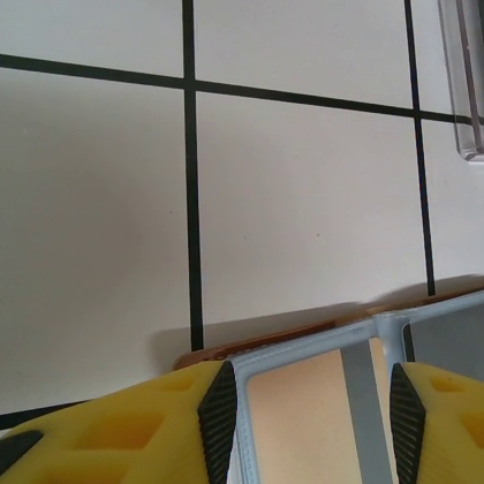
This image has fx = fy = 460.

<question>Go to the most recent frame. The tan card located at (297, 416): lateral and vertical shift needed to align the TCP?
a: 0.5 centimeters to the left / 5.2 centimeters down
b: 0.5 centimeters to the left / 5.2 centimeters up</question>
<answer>a</answer>
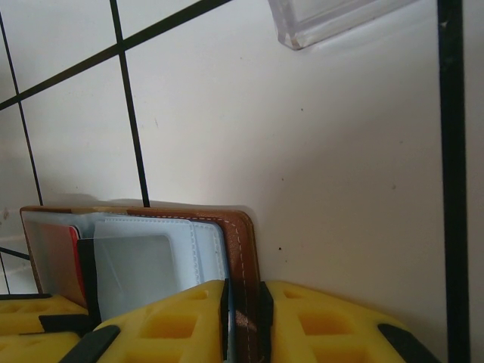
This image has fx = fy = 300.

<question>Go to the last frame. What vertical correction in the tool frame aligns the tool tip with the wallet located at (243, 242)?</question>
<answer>1.7 centimeters up</answer>
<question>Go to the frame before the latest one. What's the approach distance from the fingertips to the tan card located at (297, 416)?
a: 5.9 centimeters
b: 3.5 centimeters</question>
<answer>b</answer>
